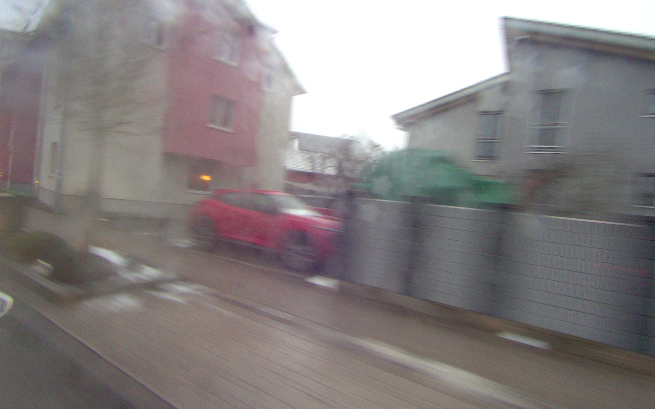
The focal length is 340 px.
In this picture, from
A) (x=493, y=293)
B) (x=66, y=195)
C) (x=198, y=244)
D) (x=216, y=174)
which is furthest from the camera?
(x=216, y=174)

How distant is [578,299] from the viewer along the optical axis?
402 cm

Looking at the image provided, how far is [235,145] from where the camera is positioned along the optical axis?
49.1 ft

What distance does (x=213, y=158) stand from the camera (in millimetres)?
14255

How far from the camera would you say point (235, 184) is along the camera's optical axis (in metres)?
16.7

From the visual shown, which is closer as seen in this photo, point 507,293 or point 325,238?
point 507,293

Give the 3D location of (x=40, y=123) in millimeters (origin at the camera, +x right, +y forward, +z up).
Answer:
(-14642, 17081, 4424)

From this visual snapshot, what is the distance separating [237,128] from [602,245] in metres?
13.8

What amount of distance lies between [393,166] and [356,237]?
1.85m

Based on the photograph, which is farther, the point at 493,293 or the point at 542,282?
the point at 493,293

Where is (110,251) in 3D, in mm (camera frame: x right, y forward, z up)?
(-3765, 5788, -632)

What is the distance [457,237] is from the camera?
15.6 feet

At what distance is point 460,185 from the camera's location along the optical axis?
18.7 feet

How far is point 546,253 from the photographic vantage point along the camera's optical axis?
13.8ft

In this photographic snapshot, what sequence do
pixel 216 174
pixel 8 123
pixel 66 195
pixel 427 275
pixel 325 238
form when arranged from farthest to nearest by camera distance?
pixel 8 123, pixel 216 174, pixel 66 195, pixel 325 238, pixel 427 275

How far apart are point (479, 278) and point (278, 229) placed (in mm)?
4082

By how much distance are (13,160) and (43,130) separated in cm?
308

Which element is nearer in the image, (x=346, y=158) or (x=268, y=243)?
(x=268, y=243)

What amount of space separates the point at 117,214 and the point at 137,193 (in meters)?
1.04

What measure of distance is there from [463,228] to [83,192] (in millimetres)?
13201

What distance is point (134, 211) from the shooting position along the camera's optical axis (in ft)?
44.5

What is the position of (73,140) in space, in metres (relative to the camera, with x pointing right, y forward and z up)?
(-9.04, 11.91, 2.51)

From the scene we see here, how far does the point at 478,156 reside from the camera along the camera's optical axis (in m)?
16.2
